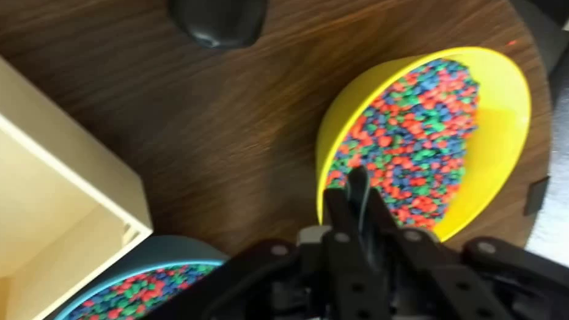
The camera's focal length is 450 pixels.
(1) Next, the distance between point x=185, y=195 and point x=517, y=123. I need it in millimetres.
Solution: ~256 mm
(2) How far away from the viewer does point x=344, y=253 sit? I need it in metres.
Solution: ~0.117 m
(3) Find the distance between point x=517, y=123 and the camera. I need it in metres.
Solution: ~0.342 m
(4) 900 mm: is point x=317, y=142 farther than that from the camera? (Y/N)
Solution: N
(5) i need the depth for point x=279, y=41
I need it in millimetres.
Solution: ~300 mm
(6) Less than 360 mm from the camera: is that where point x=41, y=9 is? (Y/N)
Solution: Y
